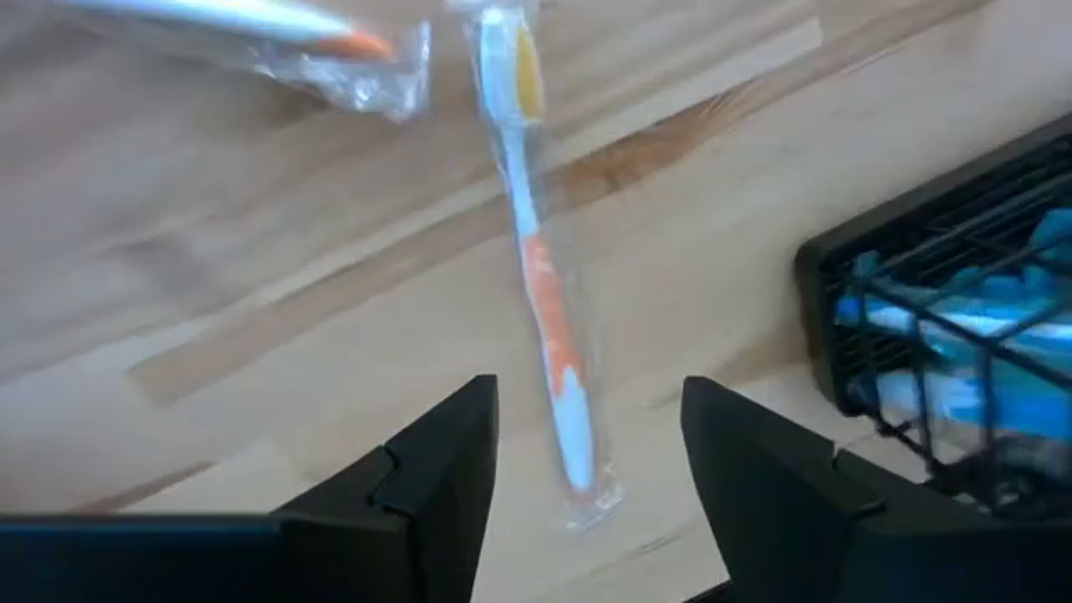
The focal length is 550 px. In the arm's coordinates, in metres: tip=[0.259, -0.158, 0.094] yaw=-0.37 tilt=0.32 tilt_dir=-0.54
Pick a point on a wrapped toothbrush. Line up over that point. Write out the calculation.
Wrapped toothbrush: pixel (540, 285)
Spot straight below the gripper: (493, 271)
Gap right in the image ≈ 0.015 m
Gap up in the image ≈ -0.006 m
Image right, in the arm's axes = (cos(yaw), sin(yaw)) = (cos(-0.37), sin(-0.37)) = (0.932, -0.362)
Image up, in the arm's axes = (-sin(yaw), cos(yaw)) = (0.362, 0.932)
Move = gap right · image right + gap up · image up = 0.015 · (0.932, -0.362) + (-0.006) · (0.362, 0.932) = (0.012, -0.011) m
Goal = tip + move = (0.259, -0.158) + (0.012, -0.011) = (0.271, -0.169) m
Distance to move = √(0.012² + (-0.011)²) = 0.016 m
Lined up before moving (within 0.02 m)? 0.016 < 0.02, so yes
